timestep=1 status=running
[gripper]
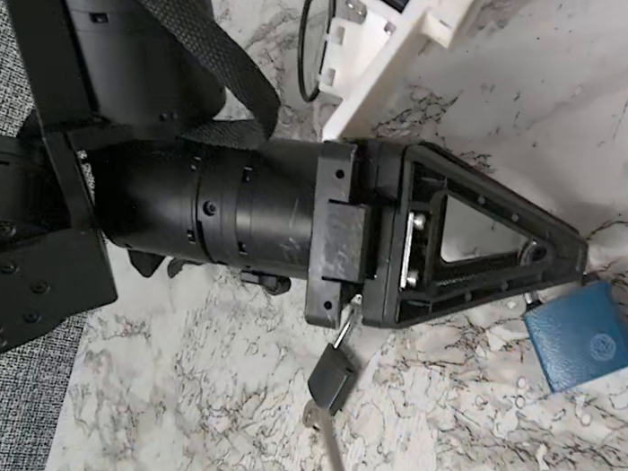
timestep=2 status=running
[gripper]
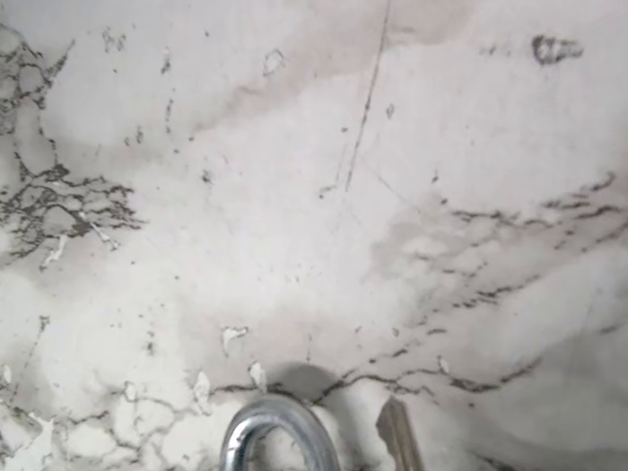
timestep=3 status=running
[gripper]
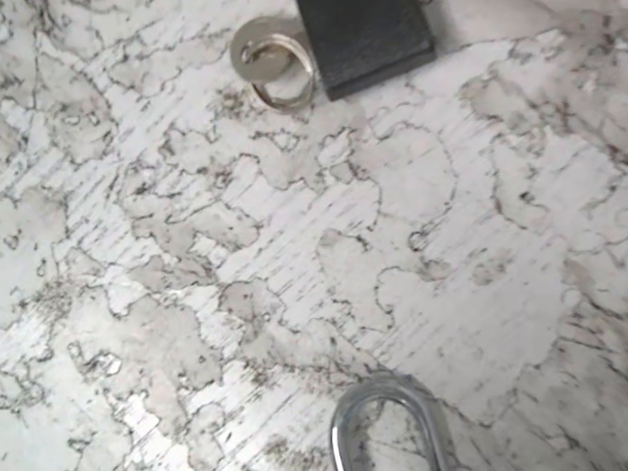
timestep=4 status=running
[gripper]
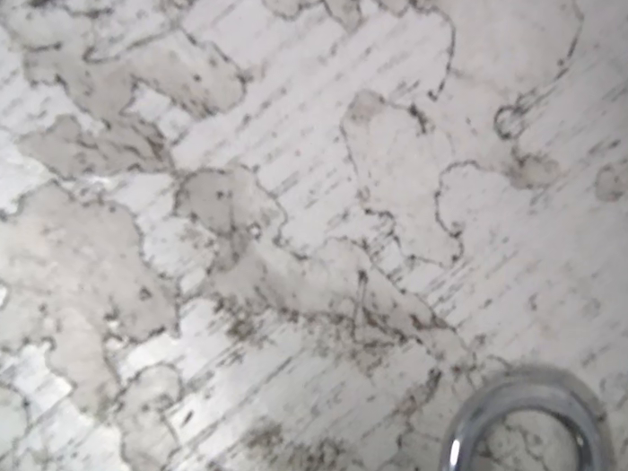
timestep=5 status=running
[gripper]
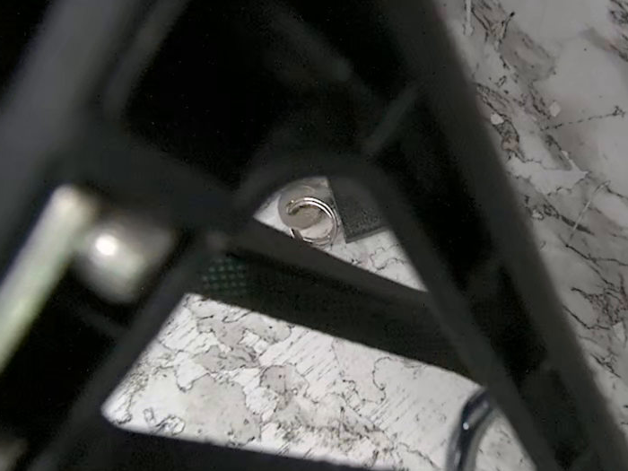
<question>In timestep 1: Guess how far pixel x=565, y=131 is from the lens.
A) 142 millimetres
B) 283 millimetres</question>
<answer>B) 283 millimetres</answer>
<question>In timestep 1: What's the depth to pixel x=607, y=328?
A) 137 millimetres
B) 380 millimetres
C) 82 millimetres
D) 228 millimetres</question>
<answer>D) 228 millimetres</answer>
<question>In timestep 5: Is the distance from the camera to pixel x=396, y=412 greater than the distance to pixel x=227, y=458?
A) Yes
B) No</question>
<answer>A) Yes</answer>
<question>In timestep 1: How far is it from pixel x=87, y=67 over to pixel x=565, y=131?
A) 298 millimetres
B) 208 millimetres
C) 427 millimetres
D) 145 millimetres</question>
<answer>B) 208 millimetres</answer>
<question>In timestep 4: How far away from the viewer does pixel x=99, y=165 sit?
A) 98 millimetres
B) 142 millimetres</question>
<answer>A) 98 millimetres</answer>
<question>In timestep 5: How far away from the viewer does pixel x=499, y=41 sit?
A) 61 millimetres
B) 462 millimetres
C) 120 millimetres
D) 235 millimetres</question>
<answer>D) 235 millimetres</answer>
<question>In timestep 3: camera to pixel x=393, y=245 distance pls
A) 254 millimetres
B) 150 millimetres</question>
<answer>B) 150 millimetres</answer>
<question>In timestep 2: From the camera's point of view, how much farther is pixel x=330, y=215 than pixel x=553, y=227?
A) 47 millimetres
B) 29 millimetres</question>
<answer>B) 29 millimetres</answer>
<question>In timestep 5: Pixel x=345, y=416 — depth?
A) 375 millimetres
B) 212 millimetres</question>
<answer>B) 212 millimetres</answer>
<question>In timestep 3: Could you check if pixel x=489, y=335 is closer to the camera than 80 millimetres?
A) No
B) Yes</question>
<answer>A) No</answer>
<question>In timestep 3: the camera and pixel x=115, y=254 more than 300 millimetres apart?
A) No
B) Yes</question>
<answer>A) No</answer>
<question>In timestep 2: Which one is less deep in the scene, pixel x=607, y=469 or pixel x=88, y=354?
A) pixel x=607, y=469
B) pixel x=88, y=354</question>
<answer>A) pixel x=607, y=469</answer>
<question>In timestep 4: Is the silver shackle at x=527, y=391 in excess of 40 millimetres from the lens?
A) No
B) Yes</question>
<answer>B) Yes</answer>
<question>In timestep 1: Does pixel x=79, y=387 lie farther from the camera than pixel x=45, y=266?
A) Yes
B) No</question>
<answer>A) Yes</answer>
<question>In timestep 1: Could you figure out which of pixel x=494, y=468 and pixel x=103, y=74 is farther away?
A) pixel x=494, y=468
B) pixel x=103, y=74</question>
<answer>A) pixel x=494, y=468</answer>
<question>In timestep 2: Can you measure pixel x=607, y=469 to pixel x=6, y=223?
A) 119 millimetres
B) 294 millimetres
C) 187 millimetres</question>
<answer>C) 187 millimetres</answer>
